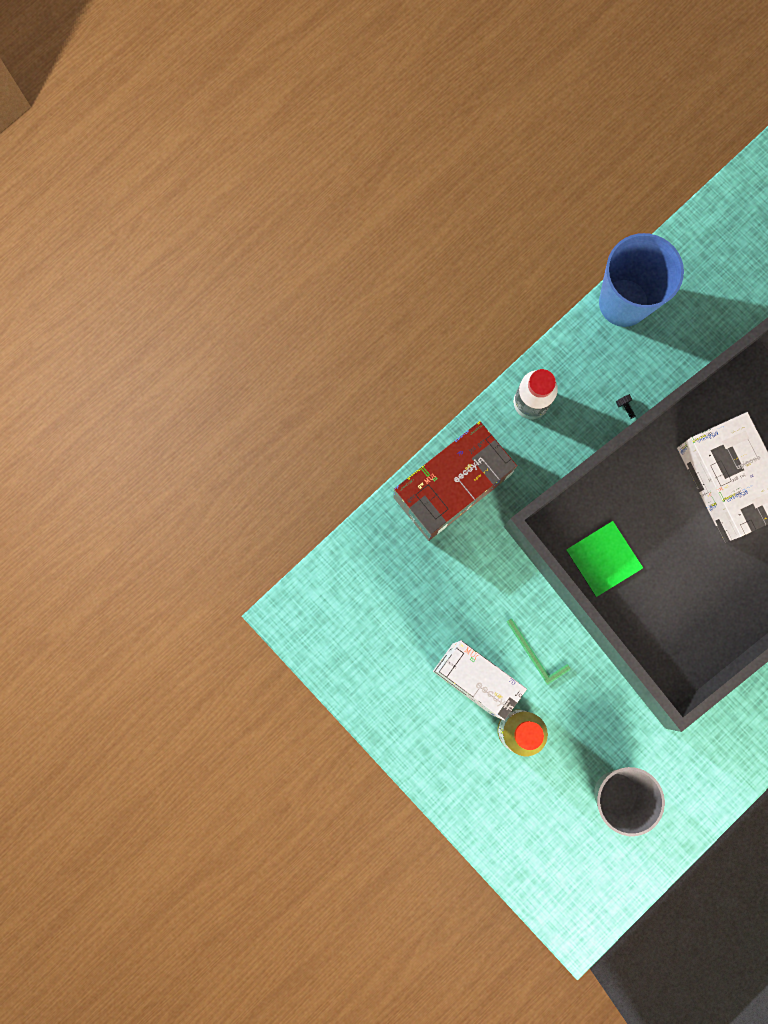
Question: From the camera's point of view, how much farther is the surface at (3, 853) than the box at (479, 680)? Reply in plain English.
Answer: Estimated 1.0 metres.

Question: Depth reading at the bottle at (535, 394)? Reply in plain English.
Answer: It's roughly 1.3 metres from the lens.

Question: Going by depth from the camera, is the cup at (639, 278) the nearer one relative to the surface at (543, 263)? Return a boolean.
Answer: true

